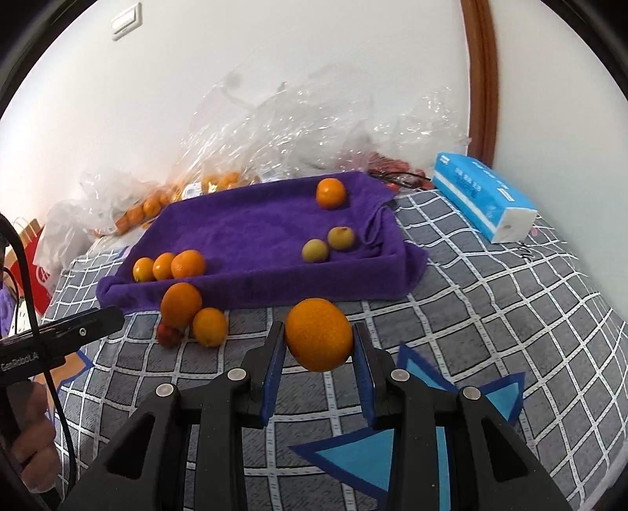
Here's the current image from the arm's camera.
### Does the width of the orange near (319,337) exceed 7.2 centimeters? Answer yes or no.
No

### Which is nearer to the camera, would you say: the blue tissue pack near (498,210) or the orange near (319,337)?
The orange is closer to the camera.

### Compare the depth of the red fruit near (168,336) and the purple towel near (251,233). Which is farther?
The purple towel.

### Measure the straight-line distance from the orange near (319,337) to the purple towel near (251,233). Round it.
They're about 23 centimeters apart.

